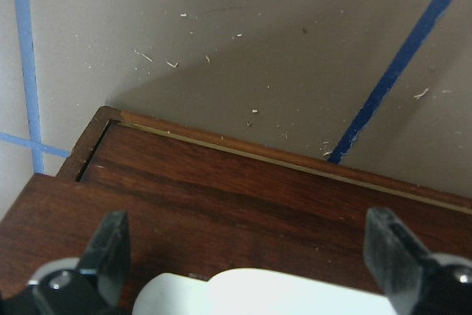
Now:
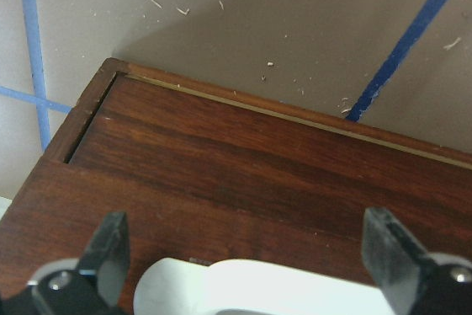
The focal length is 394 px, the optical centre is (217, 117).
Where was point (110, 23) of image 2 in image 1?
[104, 74]
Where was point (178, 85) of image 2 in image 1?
[168, 131]
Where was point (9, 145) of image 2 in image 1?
[4, 186]
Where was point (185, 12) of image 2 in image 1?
[174, 65]
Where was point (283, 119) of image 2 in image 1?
[268, 162]
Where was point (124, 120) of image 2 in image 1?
[116, 168]
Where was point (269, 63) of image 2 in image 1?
[254, 110]
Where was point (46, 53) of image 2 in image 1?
[42, 101]
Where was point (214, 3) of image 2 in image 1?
[201, 58]
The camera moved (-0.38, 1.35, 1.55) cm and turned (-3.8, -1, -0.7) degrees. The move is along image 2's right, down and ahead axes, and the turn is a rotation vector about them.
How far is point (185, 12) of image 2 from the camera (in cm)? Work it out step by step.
Match in image 1: (174, 65)
Lens distortion: small
Without the rotation = (174, 65) rotated by (3.8, 1, 0.7) degrees = (181, 38)
Disparity in y = 38 - 12 = 26 px
Pixels from centre = 38 - 117 = -79 px
Depth = (focal length × move down - pixels from centre × move ahead) / disparity = (394 × 1.35 - (-79) × 1.55) / 26 = (531.9 - (-122.45)) / 26 = 654.35 / 26 = 25.2 cm
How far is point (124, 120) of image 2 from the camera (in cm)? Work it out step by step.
Match in image 1: (116, 168)
Lens distortion: small
Without the rotation = (116, 168) rotated by (3.8, 1, 0.7) degrees = (123, 140)
Disparity in y = 140 - 120 = 20 px
Pixels from centre = 140 - 117 = 23 px
Depth = (focal length × move down - pixels from centre × move ahead) / disparity = (394 × 1.35 - 23 × 1.55) / 20 = (531.9 - 35.65) / 20 = 496.25 / 20 = 24.8 cm
